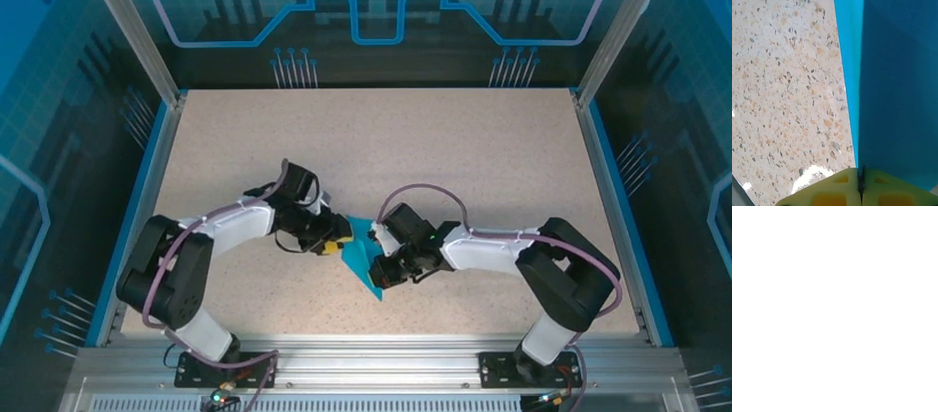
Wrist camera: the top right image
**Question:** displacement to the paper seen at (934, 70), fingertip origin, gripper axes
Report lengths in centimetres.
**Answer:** right: 2.7, then up: 4.3, then forward: 1.2

